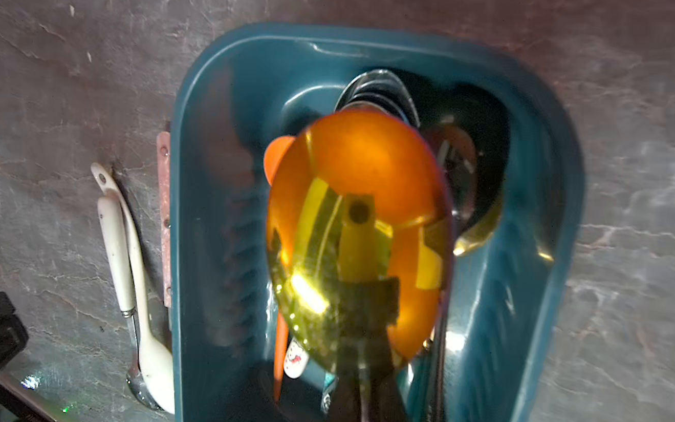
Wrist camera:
quick q: the box at (566,192) under 8 inches from the cam?
a) Yes
b) No
a
Estimate the true distance between pixel (608,223) and the box at (566,192).
a) 1.8 inches
b) 1.0 inches
c) 3.2 inches
d) 0.6 inches
c
Need to know how much deeper pixel (204,353) is than pixel (567,250).
a) 7.5 inches
b) 3.6 inches
b
I'd like to know which is nearer the camera: pixel (490,150) or pixel (629,283).
a) pixel (629,283)
b) pixel (490,150)
b
